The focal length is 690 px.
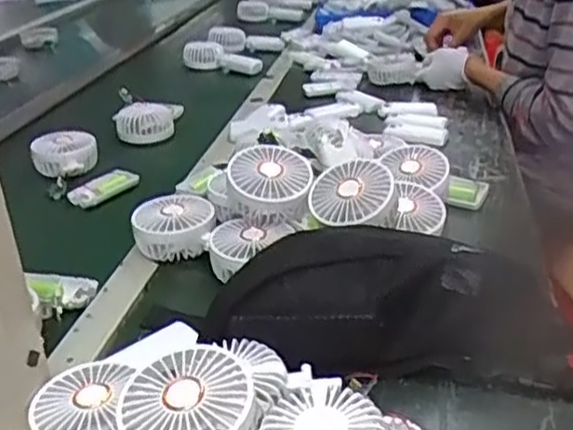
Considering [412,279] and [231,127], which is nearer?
[412,279]

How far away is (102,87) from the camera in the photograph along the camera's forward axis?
1.128 m

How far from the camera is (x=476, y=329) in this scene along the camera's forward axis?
55.0cm

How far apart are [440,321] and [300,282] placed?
11.7 cm

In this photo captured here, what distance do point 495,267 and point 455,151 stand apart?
0.430 meters

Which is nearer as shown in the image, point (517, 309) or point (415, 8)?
point (517, 309)

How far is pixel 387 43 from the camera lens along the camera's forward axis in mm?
1459

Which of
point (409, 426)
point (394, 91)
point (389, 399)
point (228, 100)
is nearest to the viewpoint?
point (409, 426)

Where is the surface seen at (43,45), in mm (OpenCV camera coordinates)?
(-583, -407, 1677)

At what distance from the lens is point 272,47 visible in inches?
60.04

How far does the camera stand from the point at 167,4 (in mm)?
2316

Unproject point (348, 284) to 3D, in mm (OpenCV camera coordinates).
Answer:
(50, 56, 556)

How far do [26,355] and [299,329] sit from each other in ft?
0.666

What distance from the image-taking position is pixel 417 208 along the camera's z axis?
0.717 meters

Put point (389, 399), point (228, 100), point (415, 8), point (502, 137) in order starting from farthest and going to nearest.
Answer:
point (415, 8) > point (228, 100) > point (502, 137) > point (389, 399)

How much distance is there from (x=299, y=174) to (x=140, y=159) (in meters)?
0.443

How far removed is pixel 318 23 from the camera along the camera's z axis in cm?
155.9

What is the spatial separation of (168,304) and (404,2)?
1.153 m

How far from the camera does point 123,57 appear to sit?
189.2 centimetres

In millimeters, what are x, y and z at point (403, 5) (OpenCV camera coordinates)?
(269, -484, 1586)

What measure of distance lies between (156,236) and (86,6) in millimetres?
1807

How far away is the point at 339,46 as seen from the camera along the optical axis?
1.440 metres

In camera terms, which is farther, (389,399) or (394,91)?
(394,91)
